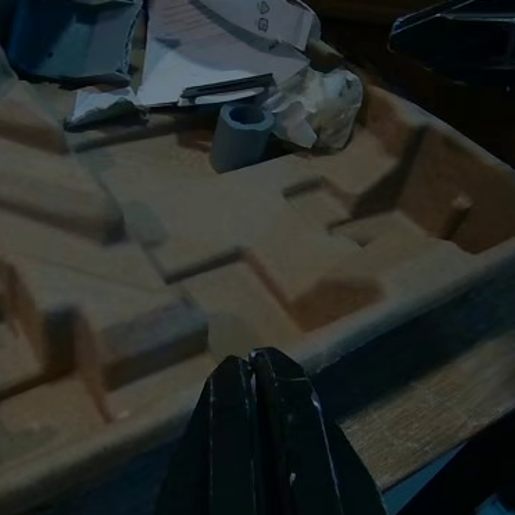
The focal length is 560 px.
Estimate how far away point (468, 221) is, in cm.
26.4
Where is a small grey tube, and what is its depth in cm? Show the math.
Location: (243, 127)
Endpoints: (234, 168), (250, 104)
Apparent size = sqrt((250 - 234)**2 + (168 - 104)**2) = 66 px
True size ~ 3.4 cm
Depth = focal length * true size / apparent size = 560 * 3.4 / 66 = 28.8 cm
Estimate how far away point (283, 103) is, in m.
0.288
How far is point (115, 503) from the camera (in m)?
0.178
